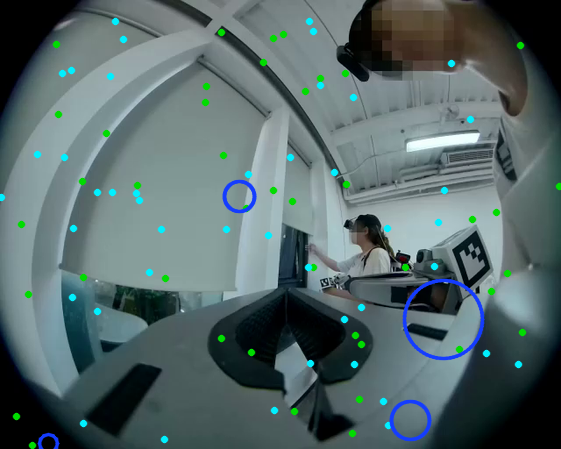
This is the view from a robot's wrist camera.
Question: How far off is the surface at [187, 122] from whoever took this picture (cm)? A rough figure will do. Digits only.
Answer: 49

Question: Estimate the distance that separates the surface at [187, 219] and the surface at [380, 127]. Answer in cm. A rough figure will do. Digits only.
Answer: 198

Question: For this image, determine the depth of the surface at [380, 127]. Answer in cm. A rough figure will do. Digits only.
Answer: 110

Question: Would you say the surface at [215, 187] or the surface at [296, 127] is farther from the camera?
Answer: surface at [296, 127]

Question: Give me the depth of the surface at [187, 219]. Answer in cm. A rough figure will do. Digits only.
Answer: 49

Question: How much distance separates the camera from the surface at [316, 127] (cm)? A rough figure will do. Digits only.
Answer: 123

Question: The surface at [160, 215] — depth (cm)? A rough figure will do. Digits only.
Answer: 41

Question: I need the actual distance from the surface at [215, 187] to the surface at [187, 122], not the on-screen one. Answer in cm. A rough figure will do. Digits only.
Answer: 38

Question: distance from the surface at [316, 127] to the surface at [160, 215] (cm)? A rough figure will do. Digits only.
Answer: 156

